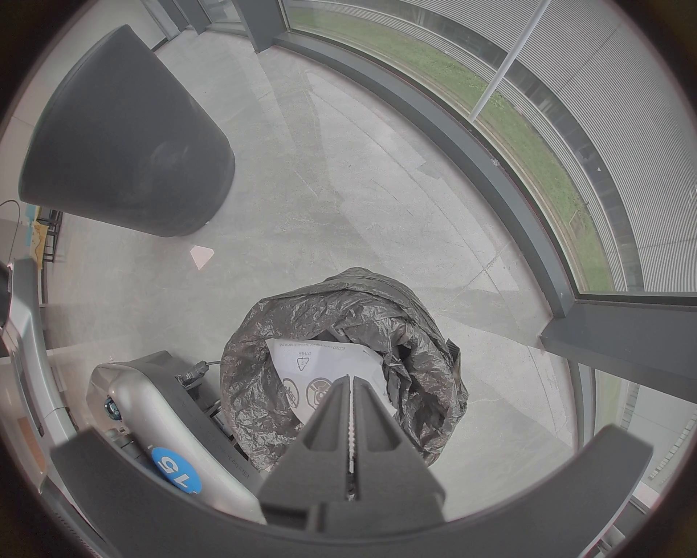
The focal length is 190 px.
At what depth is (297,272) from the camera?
379 mm

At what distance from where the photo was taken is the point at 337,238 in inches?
14.77

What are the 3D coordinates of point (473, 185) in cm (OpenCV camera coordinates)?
(29.3, -21.9, 35.8)

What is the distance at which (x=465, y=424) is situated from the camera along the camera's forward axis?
368mm

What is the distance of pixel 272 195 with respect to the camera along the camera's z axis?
15.07 inches

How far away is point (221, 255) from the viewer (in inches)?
15.40

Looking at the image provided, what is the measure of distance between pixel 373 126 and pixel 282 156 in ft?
0.751

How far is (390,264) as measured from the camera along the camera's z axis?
0.372 meters

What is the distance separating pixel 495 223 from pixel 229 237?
619mm

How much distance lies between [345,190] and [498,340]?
19.57 inches

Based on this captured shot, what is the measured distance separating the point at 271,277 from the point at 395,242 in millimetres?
267

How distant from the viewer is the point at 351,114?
0.375 meters

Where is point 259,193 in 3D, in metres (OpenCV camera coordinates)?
(-0.203, -0.200, 0.385)

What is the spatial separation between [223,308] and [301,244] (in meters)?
0.239

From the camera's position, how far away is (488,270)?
0.367 meters

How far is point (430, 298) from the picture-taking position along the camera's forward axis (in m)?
0.376

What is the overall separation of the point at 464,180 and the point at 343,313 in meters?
0.435

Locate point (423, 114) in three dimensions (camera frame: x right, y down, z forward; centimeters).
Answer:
(17.4, -37.6, 32.4)
